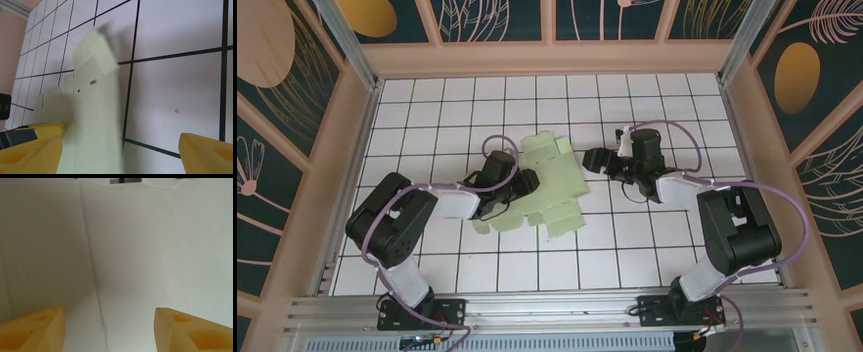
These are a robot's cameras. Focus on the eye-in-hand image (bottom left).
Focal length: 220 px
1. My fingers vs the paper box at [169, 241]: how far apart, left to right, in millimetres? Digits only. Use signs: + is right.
40
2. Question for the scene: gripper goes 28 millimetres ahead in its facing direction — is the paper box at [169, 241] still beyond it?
yes
